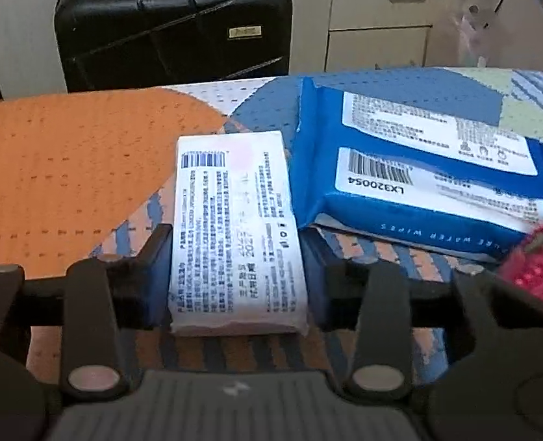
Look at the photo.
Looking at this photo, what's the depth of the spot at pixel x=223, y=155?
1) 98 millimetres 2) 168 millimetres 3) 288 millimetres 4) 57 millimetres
2
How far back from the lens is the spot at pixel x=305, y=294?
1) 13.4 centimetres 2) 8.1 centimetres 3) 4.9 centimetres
1
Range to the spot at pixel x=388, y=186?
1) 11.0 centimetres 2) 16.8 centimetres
2
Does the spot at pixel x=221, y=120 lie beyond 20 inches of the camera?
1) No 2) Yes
1
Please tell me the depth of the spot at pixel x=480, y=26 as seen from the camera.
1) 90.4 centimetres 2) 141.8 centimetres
1
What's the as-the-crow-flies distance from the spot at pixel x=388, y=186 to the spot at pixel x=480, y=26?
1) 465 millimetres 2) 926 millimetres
2
